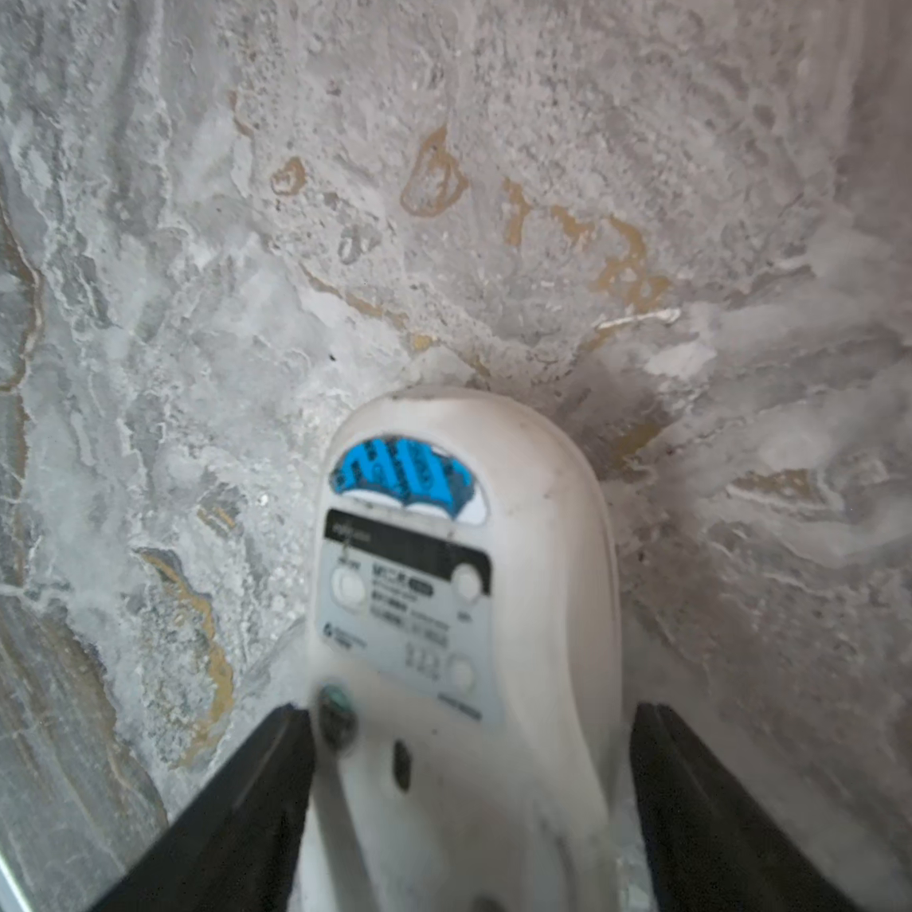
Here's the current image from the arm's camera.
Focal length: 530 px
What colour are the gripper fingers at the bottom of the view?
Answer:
The gripper fingers are black.
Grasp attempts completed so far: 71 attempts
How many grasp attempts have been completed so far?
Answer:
71 grasp attempts have been completed so far.
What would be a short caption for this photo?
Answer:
White device between gripper fingers
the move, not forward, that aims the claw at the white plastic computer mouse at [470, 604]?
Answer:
0.001 meters left, 0.035 meters up
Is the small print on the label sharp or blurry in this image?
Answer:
Blurry
